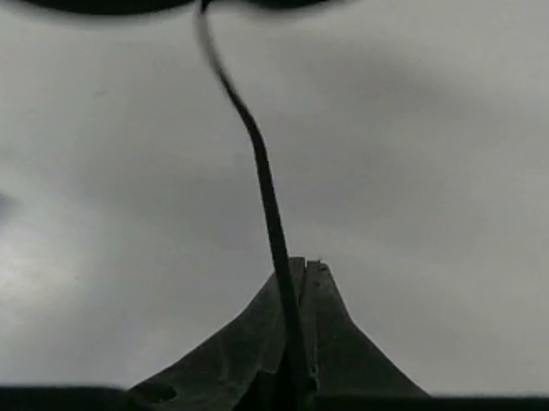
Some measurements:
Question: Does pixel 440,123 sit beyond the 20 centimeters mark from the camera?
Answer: yes

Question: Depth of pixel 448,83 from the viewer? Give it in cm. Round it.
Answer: roughly 39 centimeters

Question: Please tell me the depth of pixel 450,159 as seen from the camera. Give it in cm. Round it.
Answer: roughly 38 centimeters

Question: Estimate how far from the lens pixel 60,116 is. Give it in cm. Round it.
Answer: roughly 36 centimeters

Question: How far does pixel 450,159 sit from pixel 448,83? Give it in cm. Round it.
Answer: roughly 5 centimeters

